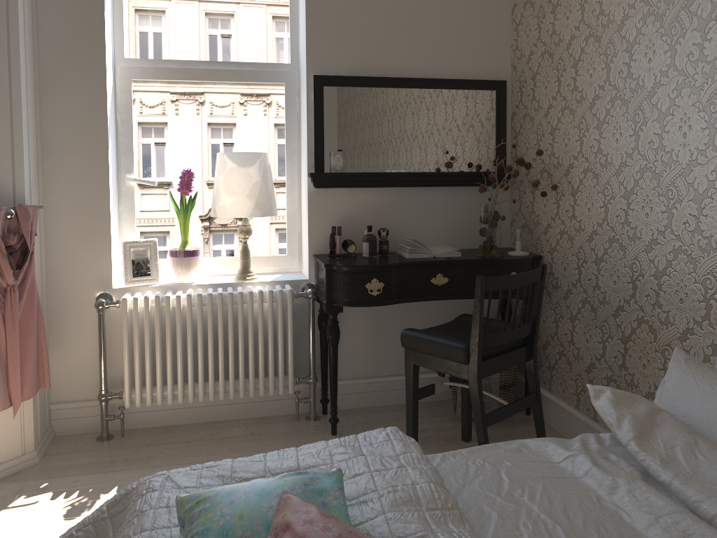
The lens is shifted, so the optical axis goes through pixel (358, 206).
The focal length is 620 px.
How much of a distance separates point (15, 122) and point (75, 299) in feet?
2.87

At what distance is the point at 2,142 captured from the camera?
2520 millimetres

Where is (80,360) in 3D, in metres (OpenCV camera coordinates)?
(-1.33, 0.73, 2.95)

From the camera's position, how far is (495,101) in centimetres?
336

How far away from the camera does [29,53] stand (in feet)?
8.85

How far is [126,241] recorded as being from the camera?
3021 millimetres

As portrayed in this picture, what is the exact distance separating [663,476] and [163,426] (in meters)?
2.36

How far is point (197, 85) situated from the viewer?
128 inches

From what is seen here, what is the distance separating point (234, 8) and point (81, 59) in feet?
2.78

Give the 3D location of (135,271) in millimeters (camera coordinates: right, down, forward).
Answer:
(-1095, 318, 3035)

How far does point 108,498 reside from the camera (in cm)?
237

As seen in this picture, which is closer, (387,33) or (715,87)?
(715,87)

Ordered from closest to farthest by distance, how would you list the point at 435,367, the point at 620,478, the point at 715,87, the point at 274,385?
the point at 620,478
the point at 715,87
the point at 435,367
the point at 274,385

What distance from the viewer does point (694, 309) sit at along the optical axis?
6.89 ft

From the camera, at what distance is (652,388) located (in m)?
2.31

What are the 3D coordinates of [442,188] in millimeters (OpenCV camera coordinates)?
(453, -97, 3320)

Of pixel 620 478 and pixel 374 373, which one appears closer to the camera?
pixel 620 478

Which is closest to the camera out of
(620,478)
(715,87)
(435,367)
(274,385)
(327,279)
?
(620,478)

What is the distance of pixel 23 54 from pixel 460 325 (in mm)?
2200

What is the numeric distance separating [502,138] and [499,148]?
0.06 metres

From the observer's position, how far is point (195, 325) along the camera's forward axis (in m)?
3.07

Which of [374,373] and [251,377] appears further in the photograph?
[374,373]

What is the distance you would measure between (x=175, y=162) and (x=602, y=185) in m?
2.10
